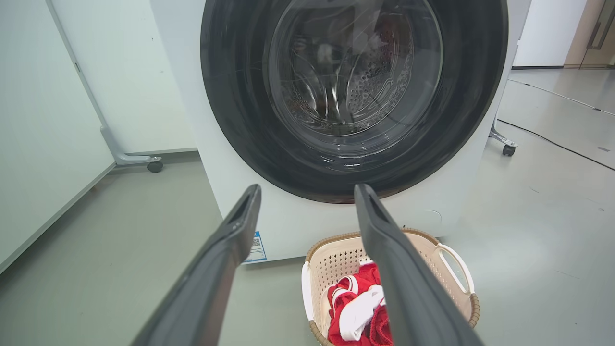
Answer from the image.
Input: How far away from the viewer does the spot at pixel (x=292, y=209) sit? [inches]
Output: 21.2 inches.
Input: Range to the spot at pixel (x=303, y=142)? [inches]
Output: 18.3 inches.
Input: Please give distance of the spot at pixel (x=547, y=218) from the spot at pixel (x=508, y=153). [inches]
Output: 18.9 inches.
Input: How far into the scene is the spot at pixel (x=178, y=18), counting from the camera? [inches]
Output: 12.9 inches.
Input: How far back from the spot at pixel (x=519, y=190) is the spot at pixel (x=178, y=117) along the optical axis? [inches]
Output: 9.7 inches.
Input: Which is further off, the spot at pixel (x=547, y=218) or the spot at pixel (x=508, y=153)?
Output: The spot at pixel (x=508, y=153).
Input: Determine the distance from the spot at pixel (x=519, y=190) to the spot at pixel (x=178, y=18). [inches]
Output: 49.3 inches.
